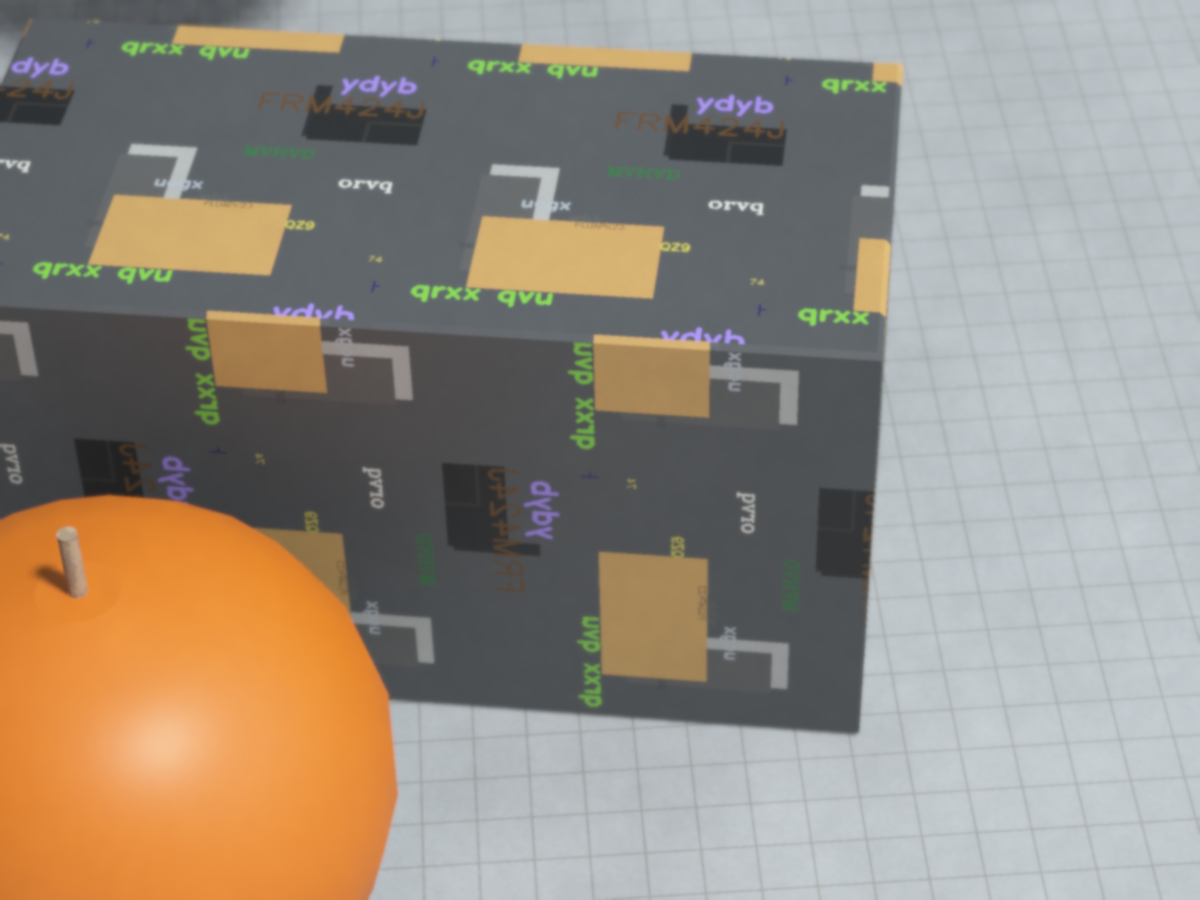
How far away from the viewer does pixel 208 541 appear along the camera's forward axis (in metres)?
0.387

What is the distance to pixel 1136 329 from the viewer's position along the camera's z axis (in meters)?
0.515

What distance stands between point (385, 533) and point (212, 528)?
0.143 ft

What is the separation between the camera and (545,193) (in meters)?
0.423

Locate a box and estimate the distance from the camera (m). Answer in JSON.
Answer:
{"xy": [474, 343], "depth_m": 0.402}

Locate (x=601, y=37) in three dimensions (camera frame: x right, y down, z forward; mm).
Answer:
(0, -81, 582)

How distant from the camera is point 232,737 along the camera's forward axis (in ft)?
1.206

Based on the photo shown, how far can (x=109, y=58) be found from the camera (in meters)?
0.449

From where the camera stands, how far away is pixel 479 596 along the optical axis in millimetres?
436

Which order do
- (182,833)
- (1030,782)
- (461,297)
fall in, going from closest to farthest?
(182,833), (461,297), (1030,782)

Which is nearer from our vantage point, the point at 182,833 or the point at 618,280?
the point at 182,833

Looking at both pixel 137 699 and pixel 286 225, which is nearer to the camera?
pixel 137 699

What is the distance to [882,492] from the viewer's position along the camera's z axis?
0.486m

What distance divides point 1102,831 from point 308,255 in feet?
0.465

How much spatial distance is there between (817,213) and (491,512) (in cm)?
6.3

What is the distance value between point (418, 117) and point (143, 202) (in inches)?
1.69

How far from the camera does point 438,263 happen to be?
0.412 meters

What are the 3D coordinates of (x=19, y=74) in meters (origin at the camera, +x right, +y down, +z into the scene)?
(-0.087, -0.056, 0.446)
